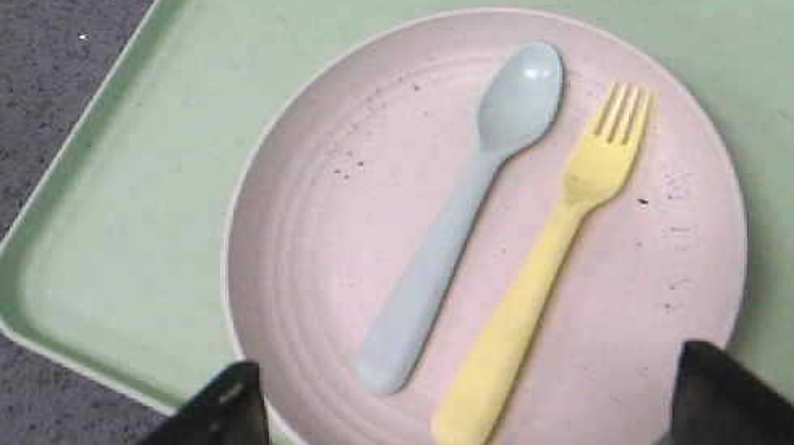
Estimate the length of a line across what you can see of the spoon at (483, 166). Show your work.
Real size ≈ 16.2 cm
Edge pixels: (362, 383), (551, 48)
Size in the image = √((551 − 362)² + (383 − 48)²) = 385 px
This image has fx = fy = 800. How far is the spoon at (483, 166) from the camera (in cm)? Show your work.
Depth = focal length × real size / size in the image = 800 × 16.2 / 385 = 33.7 cm
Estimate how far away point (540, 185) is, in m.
0.336
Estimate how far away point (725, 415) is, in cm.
9.4
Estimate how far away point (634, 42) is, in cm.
35.6
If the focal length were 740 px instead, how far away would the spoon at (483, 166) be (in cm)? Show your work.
Depth = focal length × real size / size in the image = 740 × 16.2 / 385 = 31.1 cm
